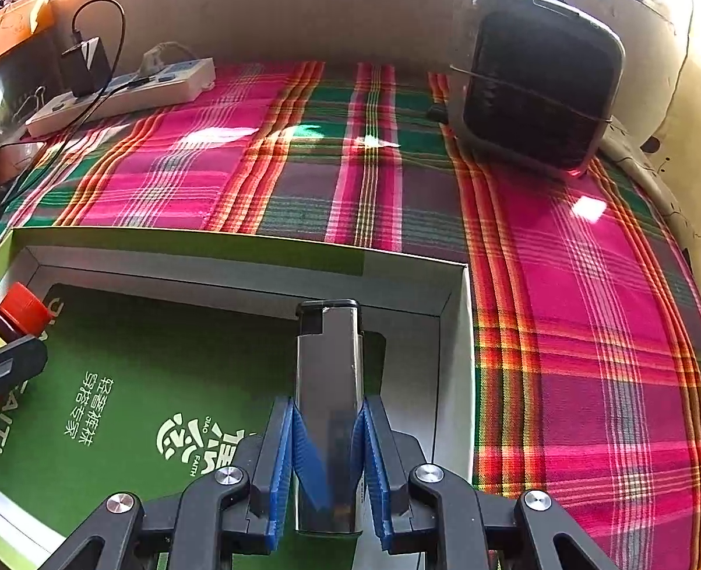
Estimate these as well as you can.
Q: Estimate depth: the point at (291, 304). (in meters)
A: About 0.150 meters from the camera.
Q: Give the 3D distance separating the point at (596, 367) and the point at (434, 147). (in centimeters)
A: Best guess: 18.4 centimeters.
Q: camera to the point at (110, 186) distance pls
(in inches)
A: I'd say 8.3 inches.
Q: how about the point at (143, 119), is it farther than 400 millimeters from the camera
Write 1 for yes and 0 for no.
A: 0
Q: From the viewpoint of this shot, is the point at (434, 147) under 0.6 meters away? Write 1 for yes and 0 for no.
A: 1
